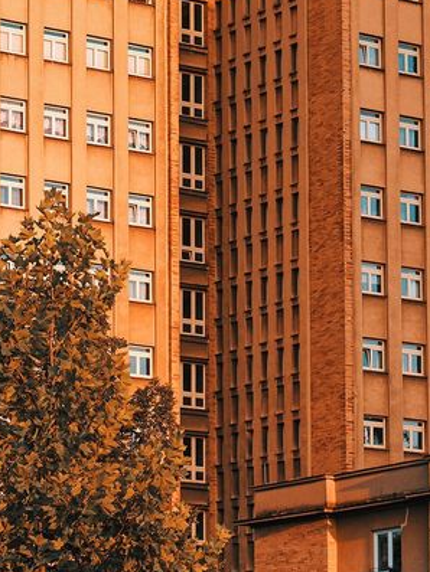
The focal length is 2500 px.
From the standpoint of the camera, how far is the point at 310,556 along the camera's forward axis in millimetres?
65817

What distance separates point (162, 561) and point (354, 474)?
17275 millimetres

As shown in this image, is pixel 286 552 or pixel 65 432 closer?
pixel 65 432

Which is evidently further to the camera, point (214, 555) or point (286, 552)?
point (286, 552)

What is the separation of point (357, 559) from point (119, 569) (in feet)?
56.7

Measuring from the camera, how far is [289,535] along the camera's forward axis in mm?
66842

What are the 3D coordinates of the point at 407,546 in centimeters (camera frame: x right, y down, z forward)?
(481, 652, 6303)

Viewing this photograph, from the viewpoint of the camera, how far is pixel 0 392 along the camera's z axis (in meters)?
48.7

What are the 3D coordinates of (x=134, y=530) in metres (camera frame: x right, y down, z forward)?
(-1.54, 4.72, 48.32)

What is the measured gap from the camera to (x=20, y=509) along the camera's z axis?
47875 mm

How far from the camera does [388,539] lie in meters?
63.8

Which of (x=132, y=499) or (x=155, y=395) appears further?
(x=155, y=395)

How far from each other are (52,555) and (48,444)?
2.14 metres

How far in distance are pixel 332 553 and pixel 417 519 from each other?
3691 millimetres

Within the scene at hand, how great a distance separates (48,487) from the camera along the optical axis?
155ft

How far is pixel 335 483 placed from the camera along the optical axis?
65.6 m

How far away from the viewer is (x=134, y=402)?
226ft

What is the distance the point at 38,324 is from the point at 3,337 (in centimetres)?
73

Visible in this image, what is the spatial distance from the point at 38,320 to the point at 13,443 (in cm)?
242

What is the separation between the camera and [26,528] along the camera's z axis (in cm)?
4777

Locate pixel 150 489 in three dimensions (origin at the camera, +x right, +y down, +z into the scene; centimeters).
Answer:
(-124, 392, 4836)
